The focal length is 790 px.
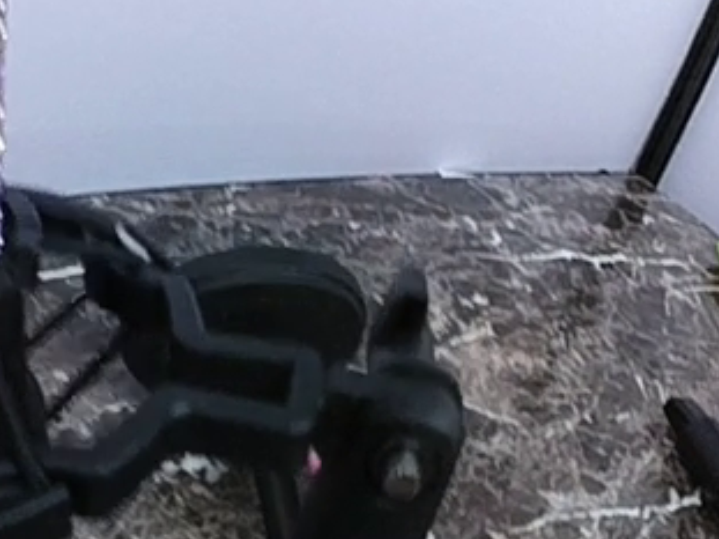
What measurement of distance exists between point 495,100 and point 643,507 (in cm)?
45.5

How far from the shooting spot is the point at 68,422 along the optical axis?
35.3 cm

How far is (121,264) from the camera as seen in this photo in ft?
0.44

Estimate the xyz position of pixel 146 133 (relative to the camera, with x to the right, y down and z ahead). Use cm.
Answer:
(-15.4, -10.1, 56.2)

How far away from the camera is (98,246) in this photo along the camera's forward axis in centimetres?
13.6

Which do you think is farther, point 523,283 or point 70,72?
point 523,283

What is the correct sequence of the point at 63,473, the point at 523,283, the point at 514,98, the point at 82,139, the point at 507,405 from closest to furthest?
1. the point at 63,473
2. the point at 507,405
3. the point at 82,139
4. the point at 523,283
5. the point at 514,98

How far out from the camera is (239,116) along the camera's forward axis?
23.70 inches

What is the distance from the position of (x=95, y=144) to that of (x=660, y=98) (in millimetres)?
696

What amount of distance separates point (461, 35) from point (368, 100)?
0.349 ft

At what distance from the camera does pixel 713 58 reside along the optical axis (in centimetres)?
90.2

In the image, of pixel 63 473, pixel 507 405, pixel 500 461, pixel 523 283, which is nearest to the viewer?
pixel 63 473

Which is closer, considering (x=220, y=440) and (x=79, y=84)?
(x=220, y=440)

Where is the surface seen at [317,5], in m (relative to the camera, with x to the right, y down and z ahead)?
(-0.030, -0.201, 0.585)

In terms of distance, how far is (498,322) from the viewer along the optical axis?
54.1cm

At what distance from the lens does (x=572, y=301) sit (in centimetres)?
59.9

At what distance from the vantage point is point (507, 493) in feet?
1.31

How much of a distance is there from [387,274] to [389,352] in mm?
430

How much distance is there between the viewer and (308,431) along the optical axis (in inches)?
4.08

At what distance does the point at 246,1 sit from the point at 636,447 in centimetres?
40.2

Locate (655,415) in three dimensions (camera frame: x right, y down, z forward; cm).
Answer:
(20.0, 9.4, 50.3)

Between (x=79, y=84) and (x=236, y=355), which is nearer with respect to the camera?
(x=236, y=355)

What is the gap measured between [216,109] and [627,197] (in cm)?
48.3
